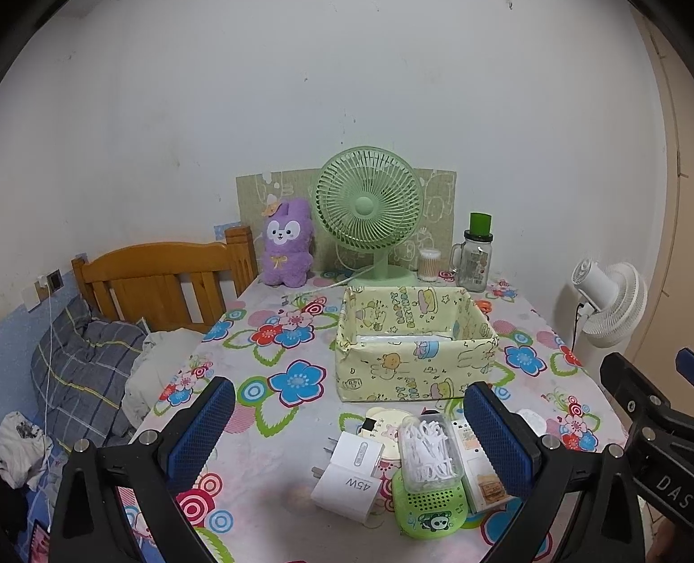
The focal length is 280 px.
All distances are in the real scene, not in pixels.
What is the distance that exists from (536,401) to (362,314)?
308 millimetres

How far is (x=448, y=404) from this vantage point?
32.1cm

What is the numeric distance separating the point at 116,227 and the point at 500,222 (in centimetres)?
130.1

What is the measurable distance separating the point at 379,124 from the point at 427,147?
136mm

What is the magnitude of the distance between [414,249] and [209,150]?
65.6 centimetres

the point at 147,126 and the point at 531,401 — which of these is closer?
the point at 531,401

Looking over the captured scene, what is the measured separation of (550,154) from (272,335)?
2.927ft

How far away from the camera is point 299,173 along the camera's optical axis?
0.684 m

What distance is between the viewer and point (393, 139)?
63.6 centimetres

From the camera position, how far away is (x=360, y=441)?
0.808ft

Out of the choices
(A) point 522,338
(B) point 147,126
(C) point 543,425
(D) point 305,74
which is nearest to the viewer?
(C) point 543,425

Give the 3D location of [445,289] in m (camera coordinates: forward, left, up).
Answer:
(0.423, -0.158, -0.012)

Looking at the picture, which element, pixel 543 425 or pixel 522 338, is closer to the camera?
pixel 543 425

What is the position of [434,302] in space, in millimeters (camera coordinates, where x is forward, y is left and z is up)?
(429, -140, -33)

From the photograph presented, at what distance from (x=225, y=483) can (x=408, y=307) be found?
361mm

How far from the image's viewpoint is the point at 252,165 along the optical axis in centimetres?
67.8

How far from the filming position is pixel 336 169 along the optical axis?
19.36 inches

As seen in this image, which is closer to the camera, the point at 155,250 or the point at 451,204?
the point at 451,204

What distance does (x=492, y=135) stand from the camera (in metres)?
0.599

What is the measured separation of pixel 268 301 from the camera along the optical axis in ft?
2.024

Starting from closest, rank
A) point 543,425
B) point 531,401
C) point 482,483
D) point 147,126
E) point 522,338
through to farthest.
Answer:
point 482,483
point 543,425
point 531,401
point 522,338
point 147,126

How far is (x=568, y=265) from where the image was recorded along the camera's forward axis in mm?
715

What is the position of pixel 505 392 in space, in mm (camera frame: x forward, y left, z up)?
(325, -228, -154)
